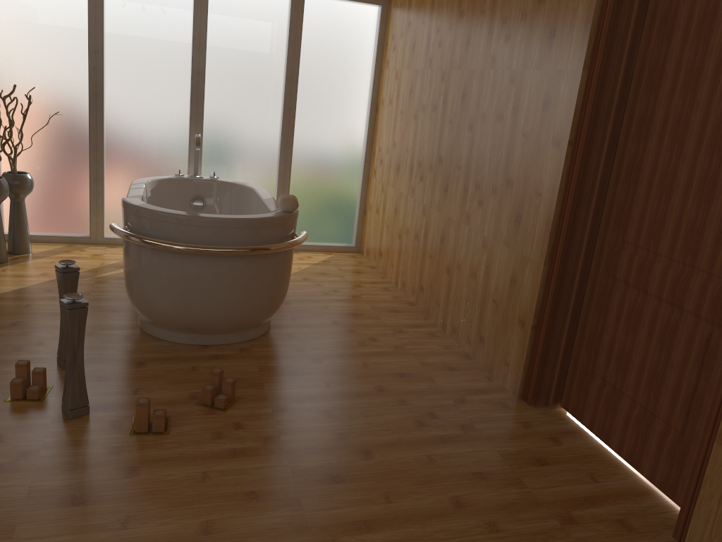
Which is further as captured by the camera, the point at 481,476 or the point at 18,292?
the point at 18,292

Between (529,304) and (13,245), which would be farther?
(13,245)

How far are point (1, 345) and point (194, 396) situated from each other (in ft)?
3.33

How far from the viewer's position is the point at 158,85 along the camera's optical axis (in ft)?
14.8

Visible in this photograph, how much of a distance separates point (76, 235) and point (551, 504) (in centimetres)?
388

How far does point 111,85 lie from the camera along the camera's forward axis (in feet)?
14.5

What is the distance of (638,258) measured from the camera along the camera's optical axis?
96.1 inches

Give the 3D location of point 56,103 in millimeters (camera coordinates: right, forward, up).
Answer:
(-2127, 4362, 1168)

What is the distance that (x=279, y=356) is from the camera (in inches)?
123

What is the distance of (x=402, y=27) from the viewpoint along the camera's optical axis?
4492 mm

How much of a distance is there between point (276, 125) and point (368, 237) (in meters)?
1.14

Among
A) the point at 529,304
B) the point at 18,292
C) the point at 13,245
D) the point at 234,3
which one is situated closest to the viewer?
the point at 529,304

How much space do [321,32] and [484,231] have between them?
236 cm

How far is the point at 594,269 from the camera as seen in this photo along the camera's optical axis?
2.69m

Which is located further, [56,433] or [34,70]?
[34,70]

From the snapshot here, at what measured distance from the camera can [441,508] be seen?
2098 millimetres

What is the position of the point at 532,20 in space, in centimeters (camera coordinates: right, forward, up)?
(80, 290, 116)

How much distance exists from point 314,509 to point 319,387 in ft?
2.82

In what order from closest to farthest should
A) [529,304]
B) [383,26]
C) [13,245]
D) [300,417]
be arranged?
[300,417], [529,304], [13,245], [383,26]

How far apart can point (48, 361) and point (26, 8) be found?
2.67 m

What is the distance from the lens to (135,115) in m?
4.53

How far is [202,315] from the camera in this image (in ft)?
9.77

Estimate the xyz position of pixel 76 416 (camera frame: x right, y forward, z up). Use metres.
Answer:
(-1.08, 2.38, -0.55)
